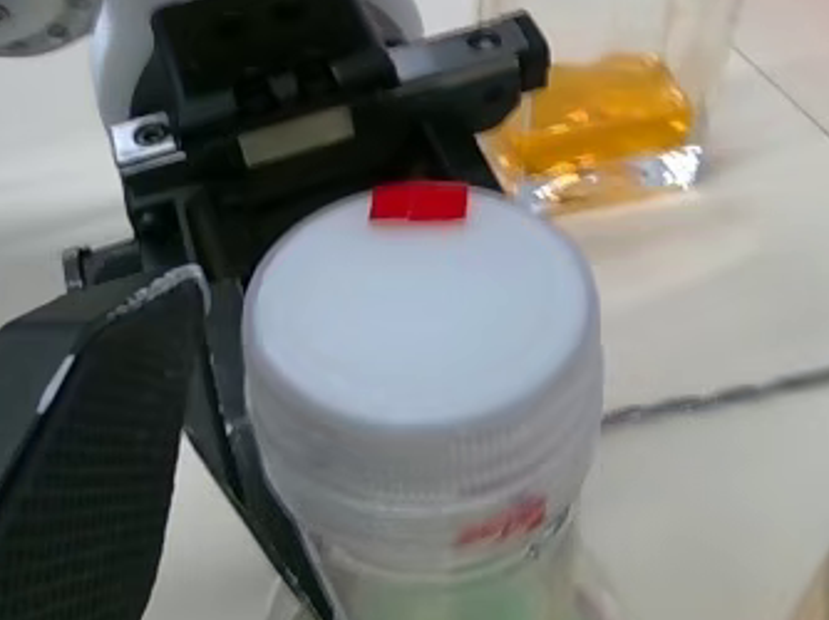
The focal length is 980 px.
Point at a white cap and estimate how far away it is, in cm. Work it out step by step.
Location: (423, 355)
Endpoints: (245, 379), (600, 360)
Apparent size = sqrt((600 - 245)**2 + (379 - 360)**2) = 356 px
True size ~ 3.6 cm
Depth = focal length * true size / apparent size = 980 * 3.6 / 356 = 9.9 cm
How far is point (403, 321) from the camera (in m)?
0.098
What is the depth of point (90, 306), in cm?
7.9
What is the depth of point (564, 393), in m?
0.094
